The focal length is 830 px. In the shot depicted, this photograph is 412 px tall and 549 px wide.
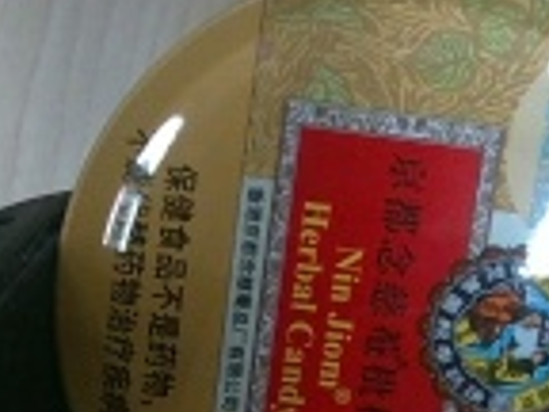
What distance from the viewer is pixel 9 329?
7.7cm

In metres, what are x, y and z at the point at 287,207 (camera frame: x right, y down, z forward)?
(0.001, 0.000, 0.080)

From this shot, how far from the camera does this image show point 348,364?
81 millimetres

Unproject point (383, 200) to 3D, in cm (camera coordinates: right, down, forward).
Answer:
(1.0, -0.1, 7.9)

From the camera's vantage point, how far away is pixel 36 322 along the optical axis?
83 mm

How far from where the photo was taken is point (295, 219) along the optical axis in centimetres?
8.0

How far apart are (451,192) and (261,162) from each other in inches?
0.73

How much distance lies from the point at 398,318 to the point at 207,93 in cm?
2.9

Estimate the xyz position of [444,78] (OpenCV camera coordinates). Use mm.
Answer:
(16, -12, 78)

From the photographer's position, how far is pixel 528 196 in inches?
3.07

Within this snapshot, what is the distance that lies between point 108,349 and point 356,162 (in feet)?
0.103

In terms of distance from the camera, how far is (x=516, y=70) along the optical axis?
7.7cm

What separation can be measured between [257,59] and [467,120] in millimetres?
21

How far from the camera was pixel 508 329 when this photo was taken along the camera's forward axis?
7.9 cm

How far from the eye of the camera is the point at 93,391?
86 millimetres

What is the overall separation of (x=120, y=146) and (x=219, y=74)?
1.2 cm

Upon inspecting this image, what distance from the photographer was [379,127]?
0.078 metres
